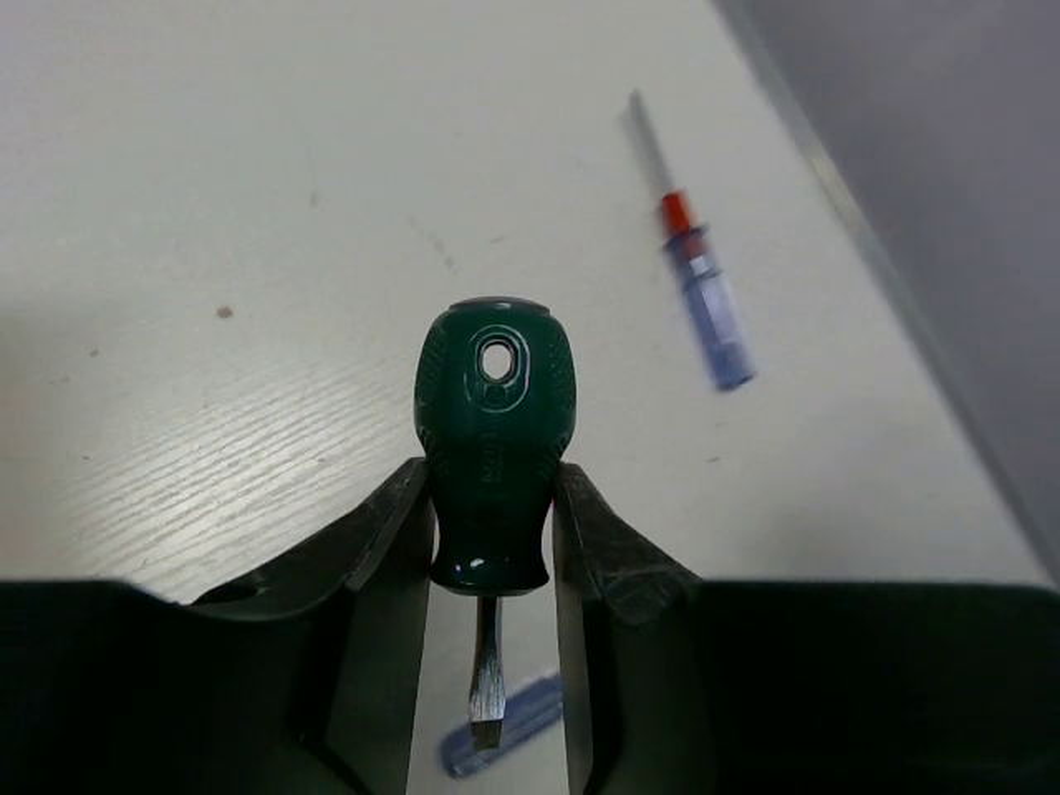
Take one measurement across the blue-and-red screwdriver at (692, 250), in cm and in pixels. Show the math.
True size ≈ 19.5 cm
Edges: (635, 91), (740, 385)
Size in the image = √((740 − 635)² + (385 − 91)²) = 312 px
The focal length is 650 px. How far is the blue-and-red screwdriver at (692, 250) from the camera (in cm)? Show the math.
Distance = focal length × true size / size in the image = 650 × 19.5 / 312 = 40.6 cm
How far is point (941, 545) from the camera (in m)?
0.409
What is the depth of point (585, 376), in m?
0.352
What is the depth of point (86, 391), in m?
0.272
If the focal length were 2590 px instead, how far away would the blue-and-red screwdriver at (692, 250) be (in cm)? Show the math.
Distance = focal length × true size / size in the image = 2590 × 19.5 / 312 = 161.9 cm
